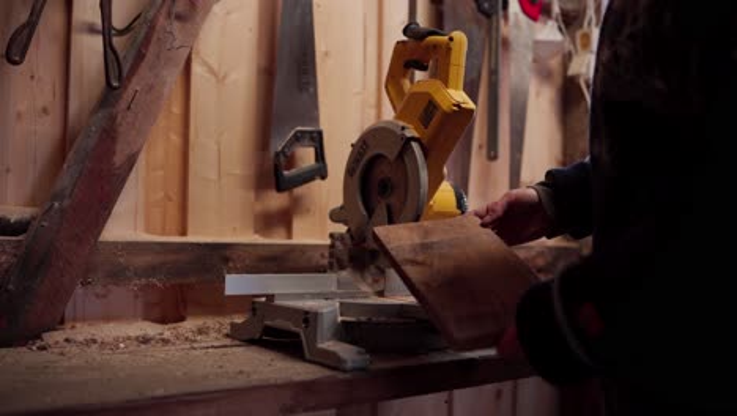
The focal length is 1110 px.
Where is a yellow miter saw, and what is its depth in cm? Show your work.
Position in the image: (367, 204)
Edge pixels: (314, 361), (459, 33)
Apparent span = √((459 - 314)² + (361 - 33)²) = 359 px
Real span ≈ 68.1 cm
Distance = focal length · real span / apparent span = 1110 · 68.1 / 359 = 210.6 cm
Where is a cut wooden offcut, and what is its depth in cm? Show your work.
Position in the image: (459, 276)
Edge pixels: (392, 224), (512, 320)
Apparent span = √((512 - 392)² + (320 - 224)²) = 154 px
Real span ≈ 25.4 cm
Distance = focal length · real span / apparent span = 1110 · 25.4 / 154 = 183.1 cm
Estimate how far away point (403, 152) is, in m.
2.08
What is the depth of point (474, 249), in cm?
189.0
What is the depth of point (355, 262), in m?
2.14
